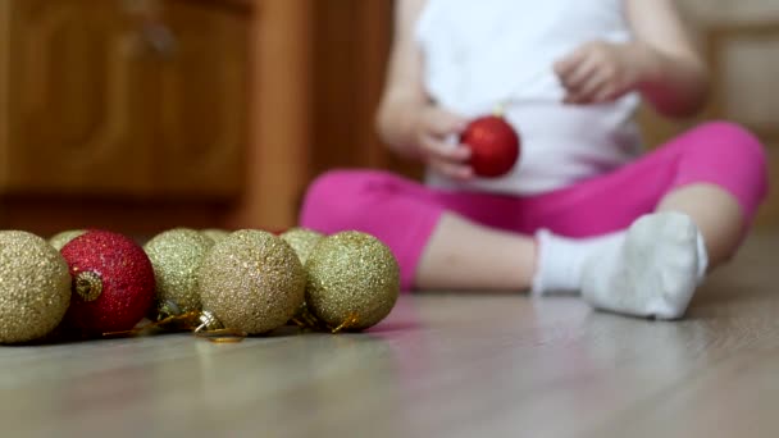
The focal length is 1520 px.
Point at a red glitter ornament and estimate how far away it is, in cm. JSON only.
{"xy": [108, 282], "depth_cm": 92.0}
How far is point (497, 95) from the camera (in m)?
1.446
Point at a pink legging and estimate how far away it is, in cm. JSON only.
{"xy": [546, 210], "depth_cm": 141.4}
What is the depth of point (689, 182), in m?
1.230
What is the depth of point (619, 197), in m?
1.371
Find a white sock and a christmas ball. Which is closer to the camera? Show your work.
White sock: at (648, 268), depth ≈ 102.2 cm
Christmas ball: at (251, 282), depth ≈ 90.2 cm
Compare the depths: 90.2 < 102.2
Closer: christmas ball
